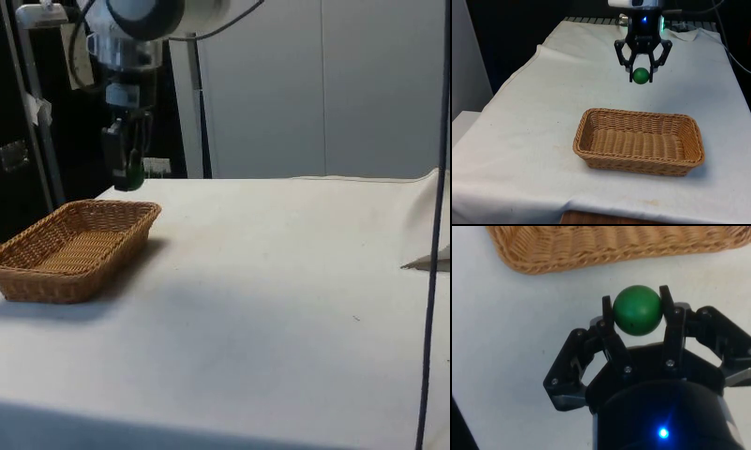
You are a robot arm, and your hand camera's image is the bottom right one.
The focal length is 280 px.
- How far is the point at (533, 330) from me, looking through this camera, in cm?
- Somewhere near 44.6 centimeters.
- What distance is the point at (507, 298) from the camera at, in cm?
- I'd say 42.1 centimeters.
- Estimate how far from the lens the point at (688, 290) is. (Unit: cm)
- It's roughly 40.4 centimeters from the lens.
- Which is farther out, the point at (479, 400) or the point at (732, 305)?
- the point at (479, 400)
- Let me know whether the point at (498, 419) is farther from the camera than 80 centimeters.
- No
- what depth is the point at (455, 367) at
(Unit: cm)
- I'd say 48.9 centimeters.
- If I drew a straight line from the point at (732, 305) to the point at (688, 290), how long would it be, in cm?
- Roughly 6.9 centimeters.
